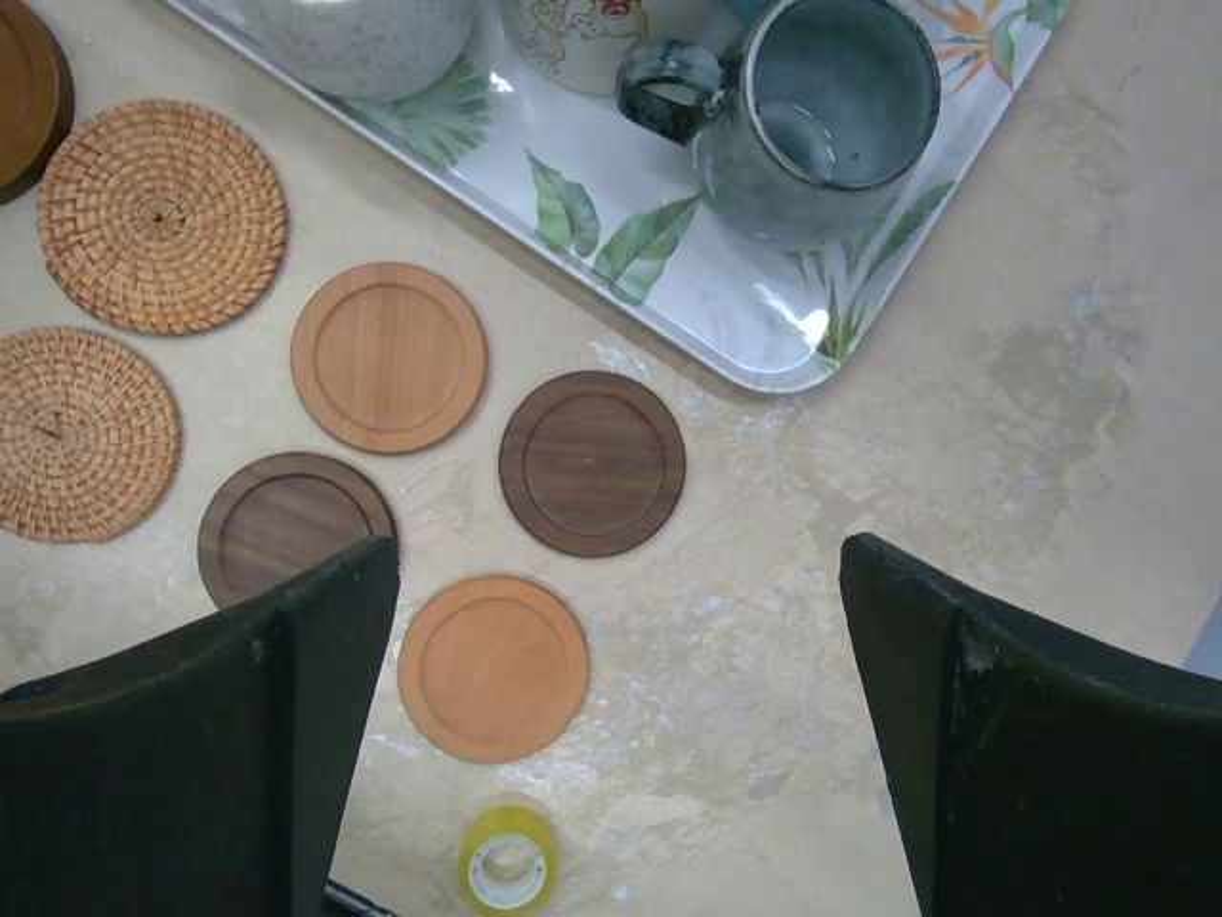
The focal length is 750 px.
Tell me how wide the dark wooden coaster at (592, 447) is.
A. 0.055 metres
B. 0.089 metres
B
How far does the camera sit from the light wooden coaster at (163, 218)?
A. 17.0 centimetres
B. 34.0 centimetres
B
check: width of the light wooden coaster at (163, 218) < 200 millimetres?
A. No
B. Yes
B
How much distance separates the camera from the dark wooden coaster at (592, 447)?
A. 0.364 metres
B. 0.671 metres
A
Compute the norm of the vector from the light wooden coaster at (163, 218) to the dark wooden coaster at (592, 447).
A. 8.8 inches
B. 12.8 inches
A
